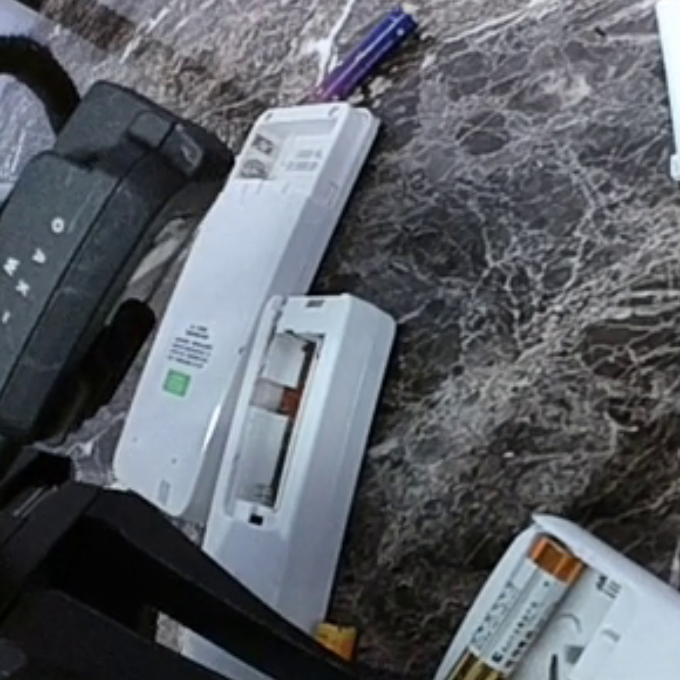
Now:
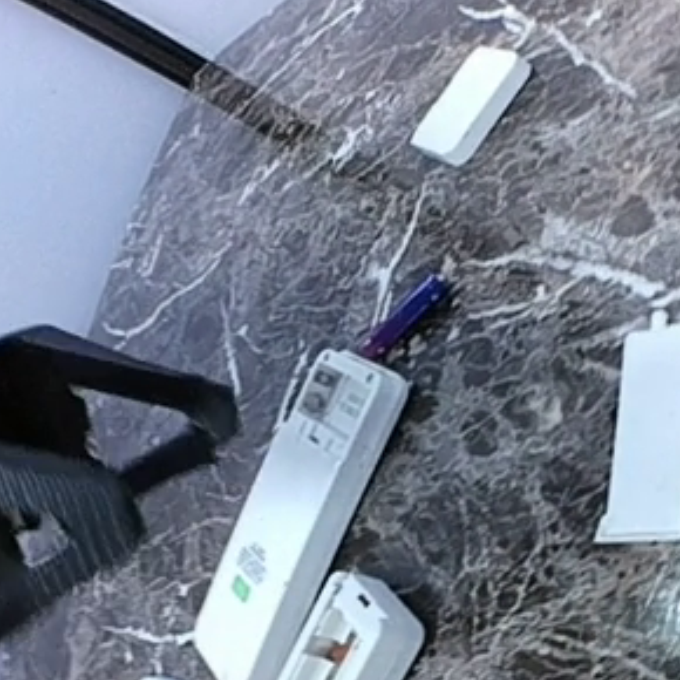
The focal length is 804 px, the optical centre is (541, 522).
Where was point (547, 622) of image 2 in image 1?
[620, 283]
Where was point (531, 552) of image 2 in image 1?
[579, 220]
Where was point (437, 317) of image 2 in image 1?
[402, 55]
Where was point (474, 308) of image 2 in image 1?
[451, 33]
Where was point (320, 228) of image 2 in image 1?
[231, 38]
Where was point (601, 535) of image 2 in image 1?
[676, 173]
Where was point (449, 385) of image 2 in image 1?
[431, 105]
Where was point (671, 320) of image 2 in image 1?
out of view
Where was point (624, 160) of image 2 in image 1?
out of view
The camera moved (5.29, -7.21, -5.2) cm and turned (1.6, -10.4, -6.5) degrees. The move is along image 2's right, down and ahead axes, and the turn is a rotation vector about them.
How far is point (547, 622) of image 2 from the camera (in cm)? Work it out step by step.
Match in image 1: (620, 283)
Lens distortion: too large to triangulate
Depth by eye ≈ 22.1 cm
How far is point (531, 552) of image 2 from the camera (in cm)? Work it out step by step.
Match in image 1: (579, 220)
Lens distortion: too large to triangulate
Depth by eye ≈ 23.1 cm
